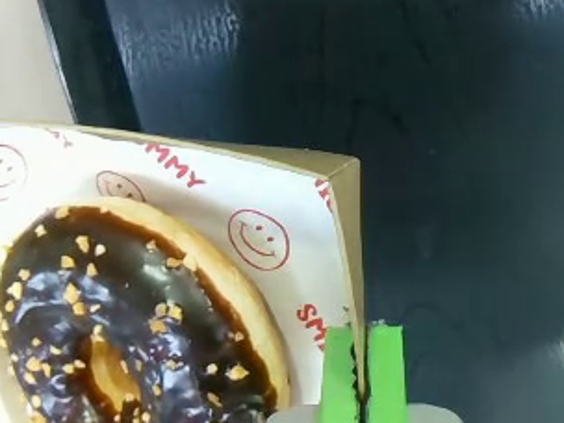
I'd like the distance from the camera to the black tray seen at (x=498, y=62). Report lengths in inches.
10.1 in
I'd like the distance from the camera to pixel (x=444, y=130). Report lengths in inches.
10.8 in
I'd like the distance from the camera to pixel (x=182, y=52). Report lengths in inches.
11.4 in
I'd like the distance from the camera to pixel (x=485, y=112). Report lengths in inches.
10.5 in
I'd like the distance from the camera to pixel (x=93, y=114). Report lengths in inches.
11.6 in
